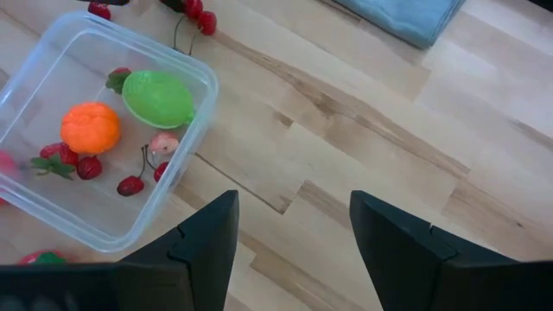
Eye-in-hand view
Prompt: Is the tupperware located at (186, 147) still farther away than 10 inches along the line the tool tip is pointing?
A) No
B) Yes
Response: A

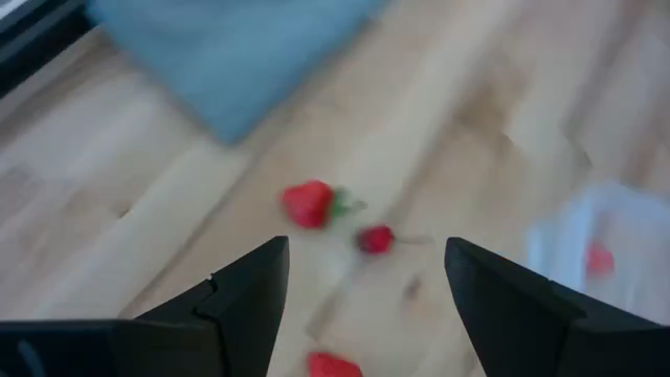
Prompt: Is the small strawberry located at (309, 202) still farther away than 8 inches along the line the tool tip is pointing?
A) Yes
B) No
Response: B

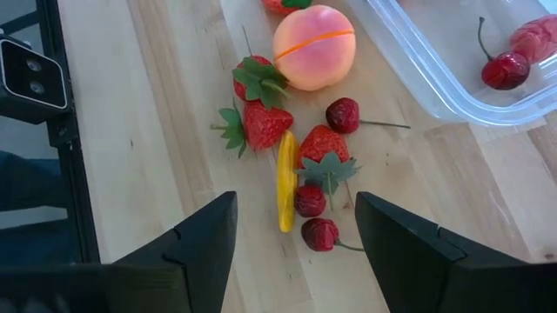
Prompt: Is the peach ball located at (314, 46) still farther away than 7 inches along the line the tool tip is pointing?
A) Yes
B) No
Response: B

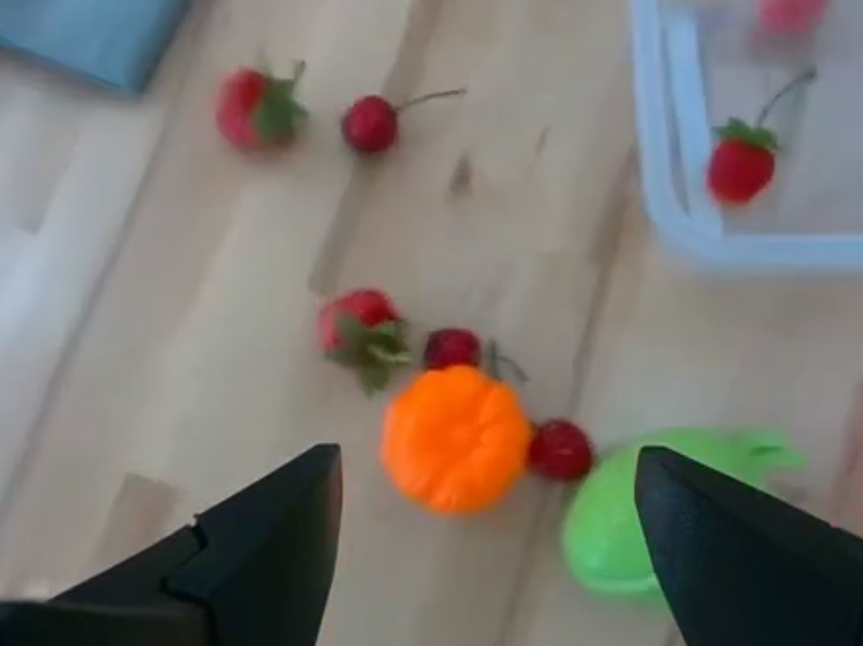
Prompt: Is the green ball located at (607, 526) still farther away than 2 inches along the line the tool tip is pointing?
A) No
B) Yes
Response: B

